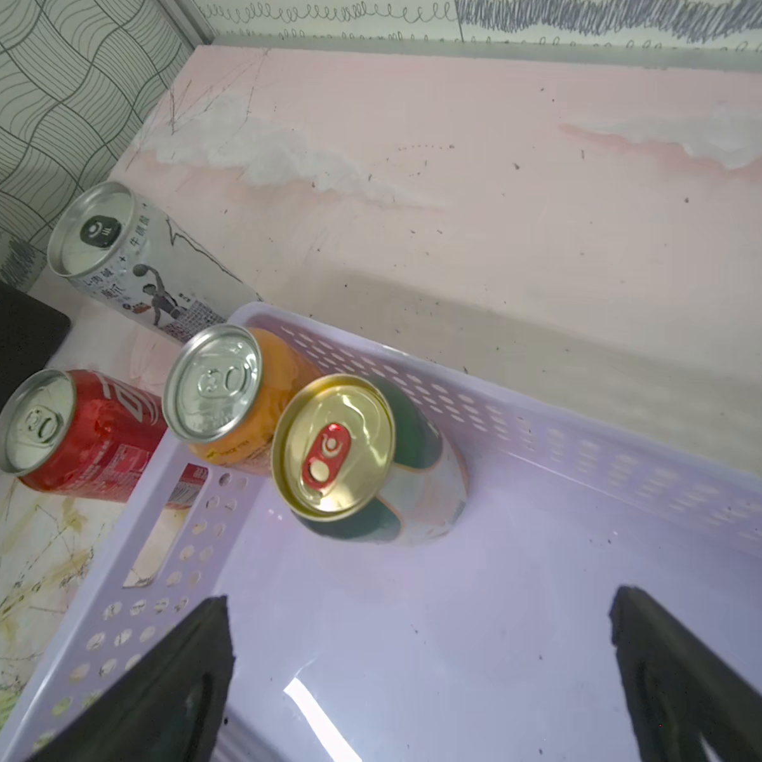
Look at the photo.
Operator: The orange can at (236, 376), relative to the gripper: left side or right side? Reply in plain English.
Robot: Left.
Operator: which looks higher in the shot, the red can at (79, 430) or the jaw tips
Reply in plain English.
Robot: The red can at (79, 430) is higher in the shot.
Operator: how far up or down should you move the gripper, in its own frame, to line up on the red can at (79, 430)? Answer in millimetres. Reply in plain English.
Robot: Go 36 millimetres down.
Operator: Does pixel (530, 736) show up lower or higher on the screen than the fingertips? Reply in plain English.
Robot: In the frame, pixel (530, 736) appears lower than the fingertips.
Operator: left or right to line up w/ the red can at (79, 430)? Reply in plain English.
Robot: Left for the red can at (79, 430).
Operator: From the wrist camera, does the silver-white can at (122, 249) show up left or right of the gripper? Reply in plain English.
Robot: Going by the photo, left.
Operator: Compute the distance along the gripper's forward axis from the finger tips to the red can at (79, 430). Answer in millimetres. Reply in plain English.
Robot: 121 millimetres or so.
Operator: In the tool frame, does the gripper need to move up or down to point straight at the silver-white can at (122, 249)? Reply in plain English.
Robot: The gripper should go up.
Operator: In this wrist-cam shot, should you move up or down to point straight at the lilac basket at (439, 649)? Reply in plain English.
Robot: That's a move down.
